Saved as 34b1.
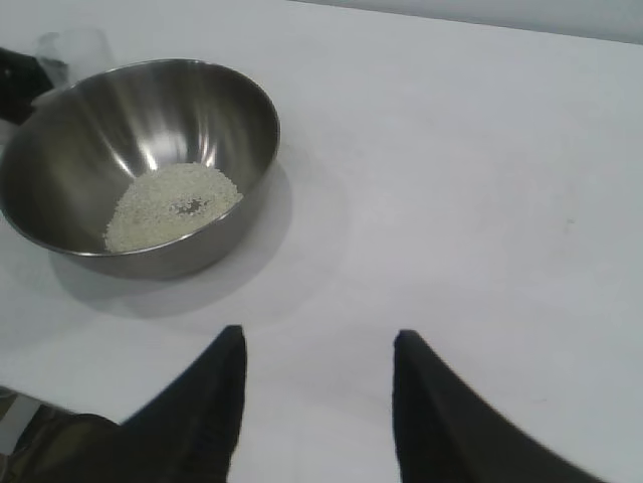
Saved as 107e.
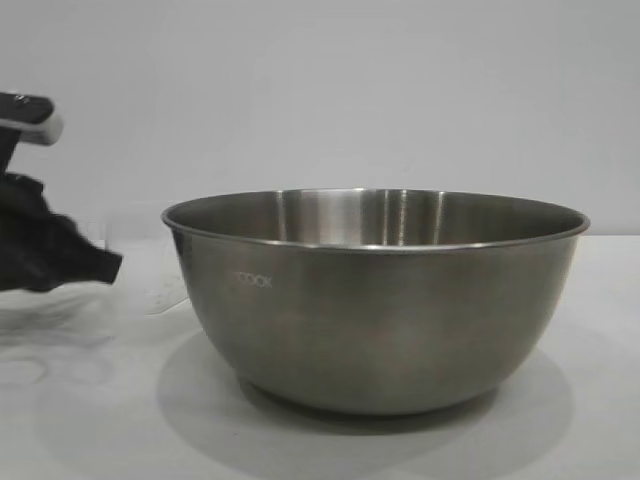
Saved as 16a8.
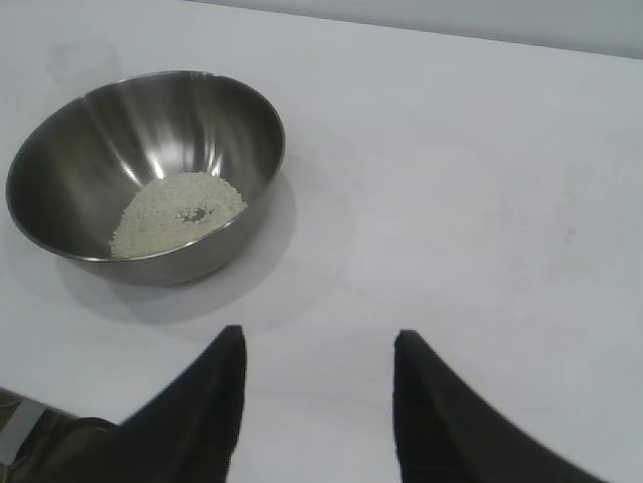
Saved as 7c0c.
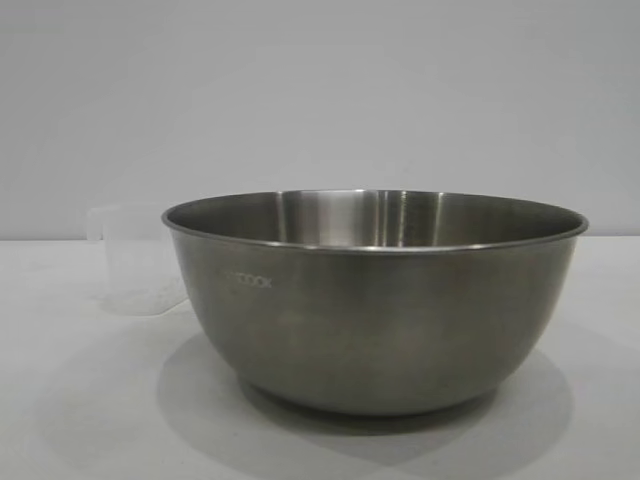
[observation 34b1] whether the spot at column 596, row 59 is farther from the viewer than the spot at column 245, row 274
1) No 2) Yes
2) Yes

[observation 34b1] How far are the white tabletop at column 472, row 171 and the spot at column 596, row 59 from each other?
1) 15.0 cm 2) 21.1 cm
2) 21.1 cm

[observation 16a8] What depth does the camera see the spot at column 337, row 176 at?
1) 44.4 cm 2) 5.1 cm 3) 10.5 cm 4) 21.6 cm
1) 44.4 cm

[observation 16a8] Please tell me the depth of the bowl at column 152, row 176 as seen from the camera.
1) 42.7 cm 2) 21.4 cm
1) 42.7 cm

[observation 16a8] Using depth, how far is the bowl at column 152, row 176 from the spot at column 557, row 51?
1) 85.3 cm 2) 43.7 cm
2) 43.7 cm

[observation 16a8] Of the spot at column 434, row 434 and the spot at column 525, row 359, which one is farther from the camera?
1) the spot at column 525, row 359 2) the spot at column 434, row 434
1) the spot at column 525, row 359

